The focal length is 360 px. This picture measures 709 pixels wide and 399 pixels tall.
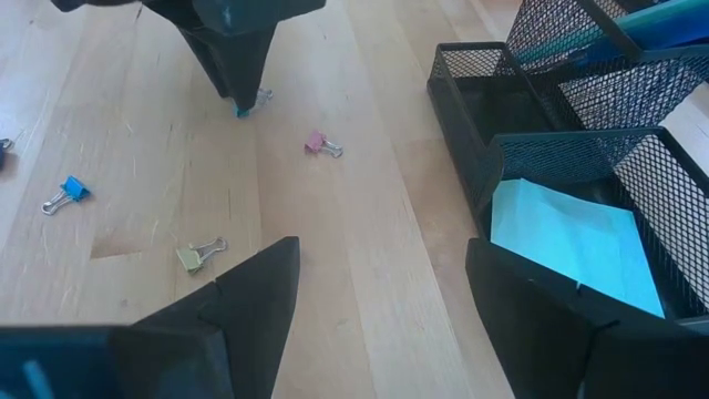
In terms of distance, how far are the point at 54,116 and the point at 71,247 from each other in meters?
0.116

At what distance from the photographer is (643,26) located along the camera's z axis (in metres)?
0.169

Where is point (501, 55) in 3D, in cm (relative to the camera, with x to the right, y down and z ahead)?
(10.8, -10.7, 26.7)

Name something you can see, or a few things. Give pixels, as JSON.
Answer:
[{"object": "black mesh organizer", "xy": [576, 144]}]

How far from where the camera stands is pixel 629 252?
8.19 inches

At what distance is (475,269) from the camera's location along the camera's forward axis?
101 mm

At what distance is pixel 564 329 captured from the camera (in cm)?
6.5

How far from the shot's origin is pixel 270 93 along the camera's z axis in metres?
0.279

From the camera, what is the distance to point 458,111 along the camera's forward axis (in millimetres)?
235

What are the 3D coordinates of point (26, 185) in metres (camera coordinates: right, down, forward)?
(-0.203, -0.009, 0.220)

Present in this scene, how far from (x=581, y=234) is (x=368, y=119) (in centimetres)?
15.8

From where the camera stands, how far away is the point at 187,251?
19.9 centimetres

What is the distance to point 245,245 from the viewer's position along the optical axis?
20.6 centimetres

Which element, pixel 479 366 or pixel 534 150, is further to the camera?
pixel 534 150

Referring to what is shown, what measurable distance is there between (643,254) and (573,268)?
0.050m

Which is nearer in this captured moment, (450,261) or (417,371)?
(417,371)

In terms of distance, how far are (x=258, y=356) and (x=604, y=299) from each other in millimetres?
69
